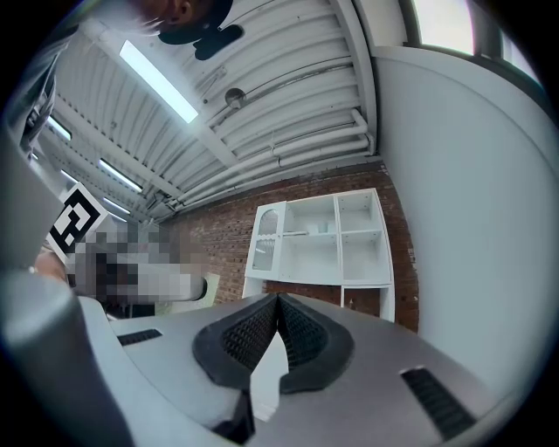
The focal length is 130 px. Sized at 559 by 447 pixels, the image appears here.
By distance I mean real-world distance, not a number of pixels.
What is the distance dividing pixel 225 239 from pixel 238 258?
0.408 metres

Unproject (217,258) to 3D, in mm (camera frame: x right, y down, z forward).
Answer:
(-847, 455, 1655)

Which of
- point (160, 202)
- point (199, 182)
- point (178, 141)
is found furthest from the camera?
point (160, 202)

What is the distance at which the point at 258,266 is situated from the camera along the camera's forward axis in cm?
96.0

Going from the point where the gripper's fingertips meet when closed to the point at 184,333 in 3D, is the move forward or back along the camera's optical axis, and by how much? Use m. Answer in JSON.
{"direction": "back", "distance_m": 0.063}

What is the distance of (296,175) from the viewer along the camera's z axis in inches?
66.03

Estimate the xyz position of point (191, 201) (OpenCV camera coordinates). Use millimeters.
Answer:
(-1779, -484, 2358)

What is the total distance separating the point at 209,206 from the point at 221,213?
548 millimetres

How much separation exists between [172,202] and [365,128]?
3.631 meters

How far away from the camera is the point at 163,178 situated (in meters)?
2.370

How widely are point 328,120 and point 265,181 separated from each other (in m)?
1.135

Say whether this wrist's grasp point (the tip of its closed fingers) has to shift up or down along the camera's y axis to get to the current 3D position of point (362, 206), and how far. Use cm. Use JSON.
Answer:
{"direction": "up", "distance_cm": 20.8}

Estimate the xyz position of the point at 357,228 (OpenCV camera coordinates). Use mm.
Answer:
(640, 26, 997)

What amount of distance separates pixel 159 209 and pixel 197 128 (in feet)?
9.806

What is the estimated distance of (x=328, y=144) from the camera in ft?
4.111

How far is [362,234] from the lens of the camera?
77.8 cm

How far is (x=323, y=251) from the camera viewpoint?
1040mm

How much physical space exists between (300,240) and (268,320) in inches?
36.62

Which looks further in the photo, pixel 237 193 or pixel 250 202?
pixel 237 193

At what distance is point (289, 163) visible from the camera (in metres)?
1.435

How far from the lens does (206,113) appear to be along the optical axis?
124.8cm

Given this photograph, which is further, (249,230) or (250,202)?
(250,202)

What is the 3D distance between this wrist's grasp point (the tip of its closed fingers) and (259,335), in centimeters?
4.0

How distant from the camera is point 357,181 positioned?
125.4cm

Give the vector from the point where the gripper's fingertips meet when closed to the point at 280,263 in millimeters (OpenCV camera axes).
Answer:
(13, 214, 798)

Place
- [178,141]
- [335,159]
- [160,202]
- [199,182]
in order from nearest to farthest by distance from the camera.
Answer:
[335,159], [178,141], [199,182], [160,202]

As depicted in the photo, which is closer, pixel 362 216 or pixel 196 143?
pixel 362 216
